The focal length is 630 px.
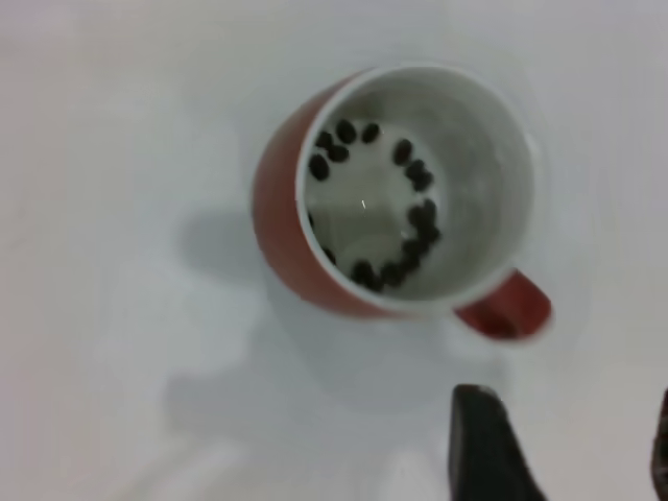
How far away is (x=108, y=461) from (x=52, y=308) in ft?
0.226

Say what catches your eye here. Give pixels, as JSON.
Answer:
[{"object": "red cup", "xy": [281, 223]}]

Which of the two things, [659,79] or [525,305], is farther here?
[659,79]

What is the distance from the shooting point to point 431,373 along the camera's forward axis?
0.978ft

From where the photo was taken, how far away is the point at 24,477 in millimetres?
263

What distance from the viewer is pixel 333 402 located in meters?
0.289

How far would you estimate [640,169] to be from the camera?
0.317m

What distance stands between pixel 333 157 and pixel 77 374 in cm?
14.3

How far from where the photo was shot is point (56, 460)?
0.266 meters

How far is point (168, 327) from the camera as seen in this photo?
0.273 m

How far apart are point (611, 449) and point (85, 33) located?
312mm

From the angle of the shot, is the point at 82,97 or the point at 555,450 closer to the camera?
the point at 82,97

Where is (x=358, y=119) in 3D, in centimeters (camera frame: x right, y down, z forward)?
(1.4, -6.2, 28.7)

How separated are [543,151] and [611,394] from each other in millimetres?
125

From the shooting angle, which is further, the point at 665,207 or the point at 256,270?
the point at 665,207

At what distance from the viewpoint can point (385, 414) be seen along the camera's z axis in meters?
0.295

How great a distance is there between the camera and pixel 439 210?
295mm

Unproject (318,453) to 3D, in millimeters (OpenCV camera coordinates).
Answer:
(-4, 90, 289)
